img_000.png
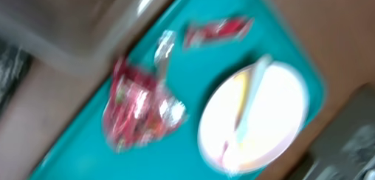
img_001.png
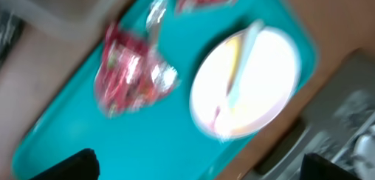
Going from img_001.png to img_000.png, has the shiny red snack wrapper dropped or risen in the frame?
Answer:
dropped
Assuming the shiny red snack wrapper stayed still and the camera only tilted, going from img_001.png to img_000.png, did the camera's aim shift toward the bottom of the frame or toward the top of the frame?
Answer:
toward the top of the frame
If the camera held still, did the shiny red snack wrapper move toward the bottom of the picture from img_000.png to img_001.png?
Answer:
no
